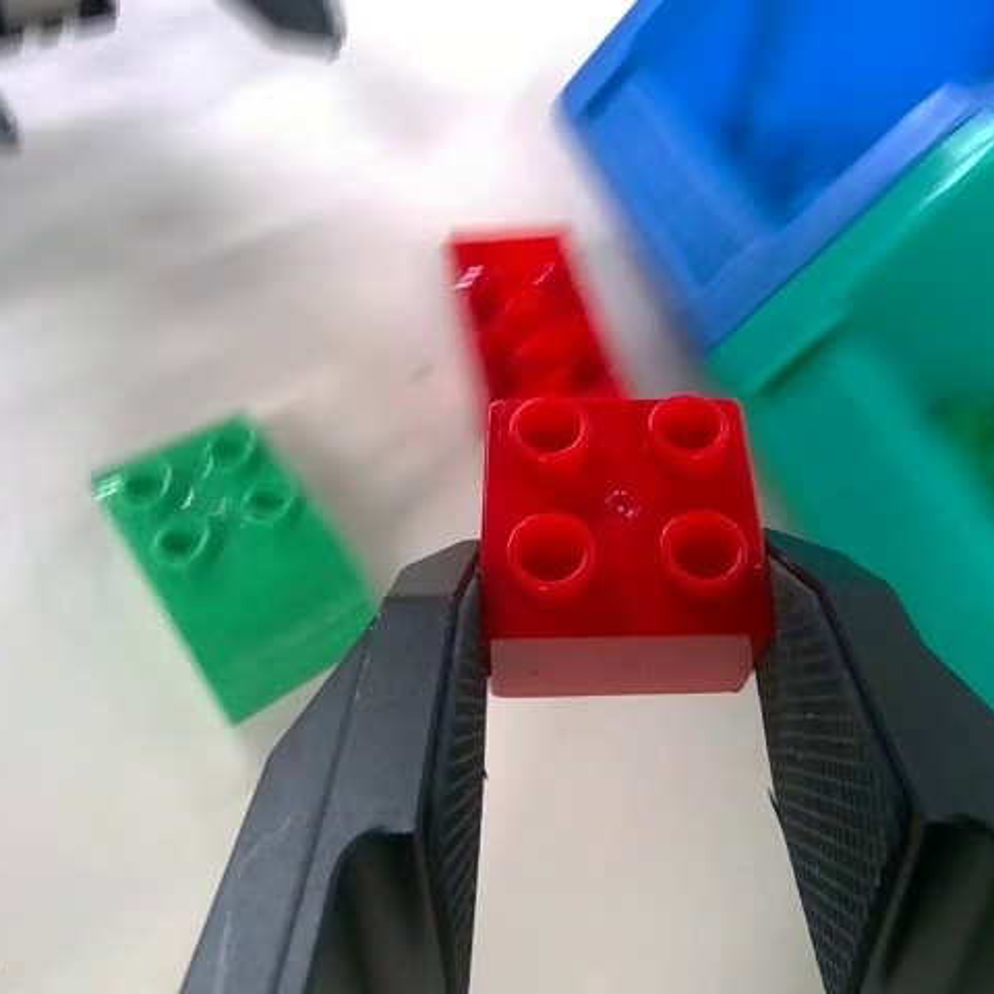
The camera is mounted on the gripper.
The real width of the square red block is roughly 1.2 inches.
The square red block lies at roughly 3.6 inches from the camera.
